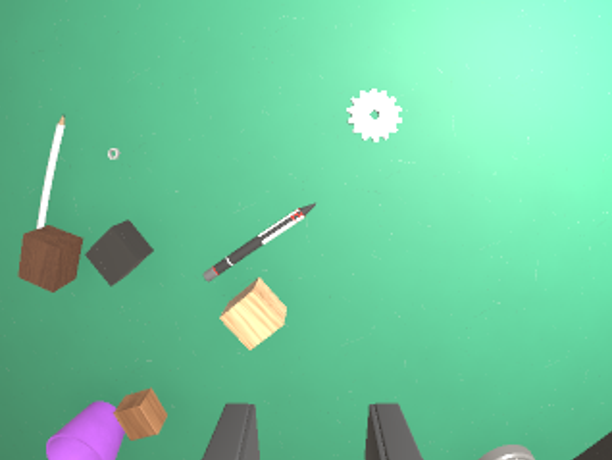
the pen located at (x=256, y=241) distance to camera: 36.9 cm
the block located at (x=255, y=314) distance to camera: 35.0 cm
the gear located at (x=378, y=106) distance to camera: 34.6 cm
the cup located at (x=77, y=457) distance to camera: 37.7 cm
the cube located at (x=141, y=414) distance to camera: 37.5 cm
